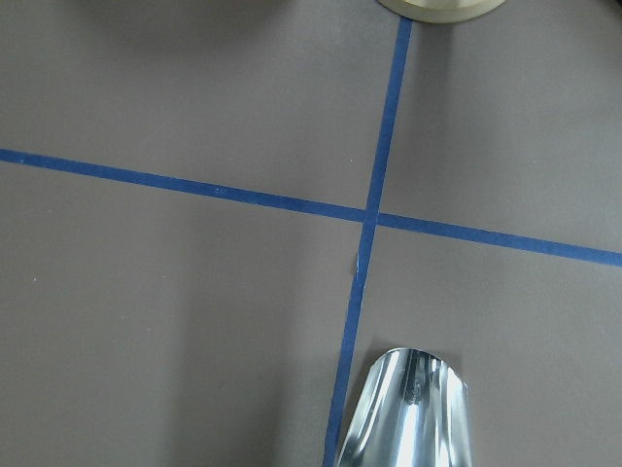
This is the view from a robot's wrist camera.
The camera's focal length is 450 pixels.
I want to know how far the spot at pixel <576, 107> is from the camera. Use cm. roughly 34.3cm
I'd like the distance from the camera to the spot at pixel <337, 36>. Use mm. roughly 354mm
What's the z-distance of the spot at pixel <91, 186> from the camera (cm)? roughly 36.3cm
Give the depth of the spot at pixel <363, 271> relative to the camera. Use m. roughly 0.350m
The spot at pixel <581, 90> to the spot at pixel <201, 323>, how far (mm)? roughly 345mm
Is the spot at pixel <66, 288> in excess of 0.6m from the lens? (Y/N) N
